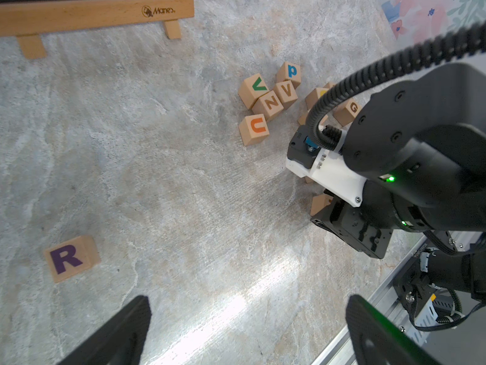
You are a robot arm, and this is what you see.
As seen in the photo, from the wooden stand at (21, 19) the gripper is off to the right.
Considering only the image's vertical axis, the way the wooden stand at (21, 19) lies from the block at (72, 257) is up.
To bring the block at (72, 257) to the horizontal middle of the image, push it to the right.
